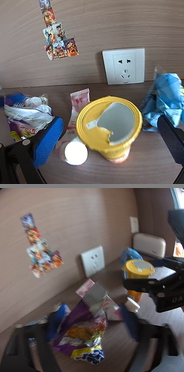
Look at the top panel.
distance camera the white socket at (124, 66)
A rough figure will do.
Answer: 9 in
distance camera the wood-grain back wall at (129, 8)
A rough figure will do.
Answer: 6 in
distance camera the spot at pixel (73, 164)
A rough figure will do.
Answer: 5 in
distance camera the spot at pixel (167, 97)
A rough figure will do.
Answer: 5 in
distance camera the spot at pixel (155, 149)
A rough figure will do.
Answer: 5 in
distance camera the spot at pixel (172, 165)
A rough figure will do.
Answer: 4 in
